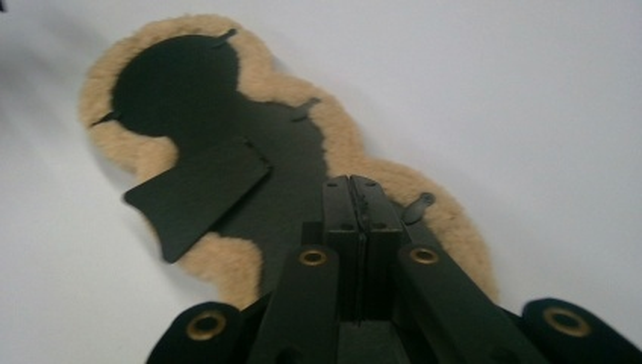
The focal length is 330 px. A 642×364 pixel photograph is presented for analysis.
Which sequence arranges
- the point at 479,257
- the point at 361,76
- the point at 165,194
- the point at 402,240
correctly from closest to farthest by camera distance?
the point at 402,240
the point at 479,257
the point at 165,194
the point at 361,76

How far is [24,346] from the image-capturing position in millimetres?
176

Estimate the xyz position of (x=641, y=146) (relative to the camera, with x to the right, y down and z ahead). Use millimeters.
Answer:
(202, -23, 206)

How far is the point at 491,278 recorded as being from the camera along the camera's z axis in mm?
147

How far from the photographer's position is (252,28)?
0.892ft

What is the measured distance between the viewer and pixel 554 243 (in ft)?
0.600

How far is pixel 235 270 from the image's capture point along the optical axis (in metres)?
0.155

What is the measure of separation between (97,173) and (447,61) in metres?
0.260

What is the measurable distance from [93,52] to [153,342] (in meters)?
0.240

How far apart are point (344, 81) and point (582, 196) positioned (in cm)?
16.7

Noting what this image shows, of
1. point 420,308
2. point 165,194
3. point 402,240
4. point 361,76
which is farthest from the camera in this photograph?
point 361,76

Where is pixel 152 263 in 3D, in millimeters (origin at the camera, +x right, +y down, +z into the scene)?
(-98, 47, 191)

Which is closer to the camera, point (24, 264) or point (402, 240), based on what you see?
point (402, 240)

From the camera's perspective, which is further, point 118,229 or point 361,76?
point 361,76

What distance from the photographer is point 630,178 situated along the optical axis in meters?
0.197

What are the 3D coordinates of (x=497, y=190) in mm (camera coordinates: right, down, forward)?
(108, 4, 198)

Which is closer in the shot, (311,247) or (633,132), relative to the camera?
(311,247)

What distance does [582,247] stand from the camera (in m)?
0.181

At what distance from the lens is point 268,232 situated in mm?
165

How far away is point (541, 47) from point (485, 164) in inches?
4.57

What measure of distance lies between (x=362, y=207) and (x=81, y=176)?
0.707 ft

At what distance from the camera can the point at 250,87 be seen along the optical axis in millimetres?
207

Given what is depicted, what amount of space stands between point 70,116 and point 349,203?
0.253 m
